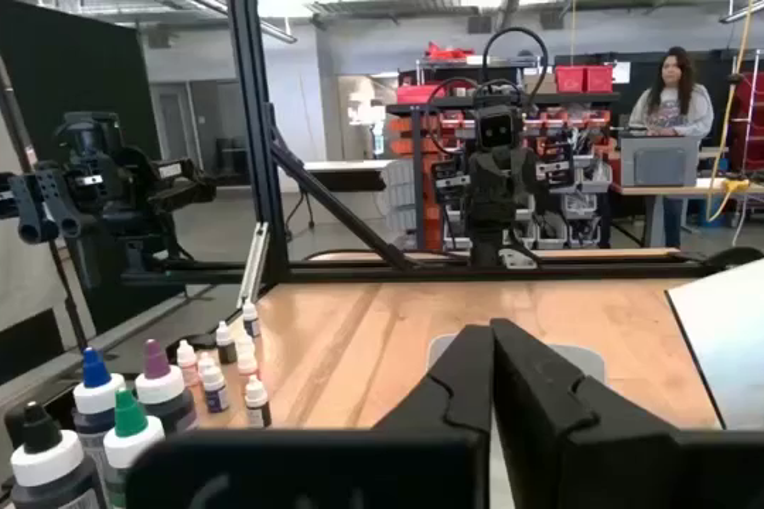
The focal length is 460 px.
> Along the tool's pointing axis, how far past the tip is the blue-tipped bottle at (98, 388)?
0.152 m
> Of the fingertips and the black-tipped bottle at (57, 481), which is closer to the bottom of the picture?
the black-tipped bottle at (57, 481)
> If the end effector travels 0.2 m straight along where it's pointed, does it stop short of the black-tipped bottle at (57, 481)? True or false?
false
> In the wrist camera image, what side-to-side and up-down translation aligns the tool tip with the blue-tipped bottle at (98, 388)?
0.238 m left / 0.130 m down
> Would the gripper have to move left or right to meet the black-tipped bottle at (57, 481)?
left
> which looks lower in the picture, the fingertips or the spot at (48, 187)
the fingertips
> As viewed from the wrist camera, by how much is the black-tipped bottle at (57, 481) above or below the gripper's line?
0.135 m down
